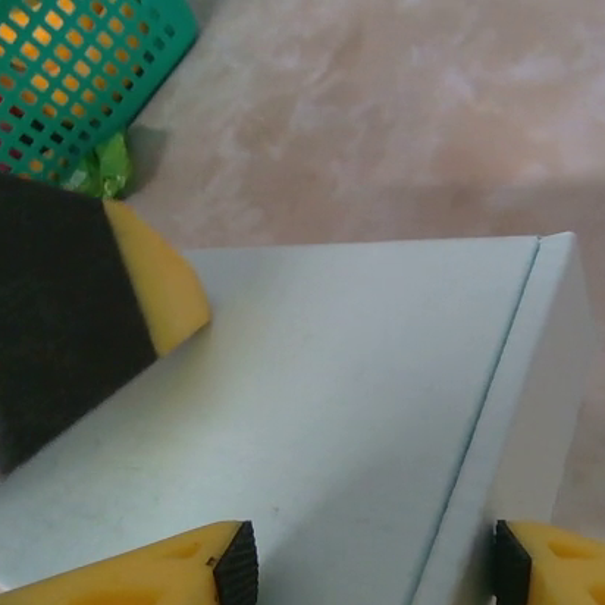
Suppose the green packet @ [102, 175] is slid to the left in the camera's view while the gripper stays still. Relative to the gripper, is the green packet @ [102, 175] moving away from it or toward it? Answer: away from it
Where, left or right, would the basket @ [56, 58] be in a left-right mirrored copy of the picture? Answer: right
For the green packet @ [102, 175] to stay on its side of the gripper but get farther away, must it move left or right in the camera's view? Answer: left
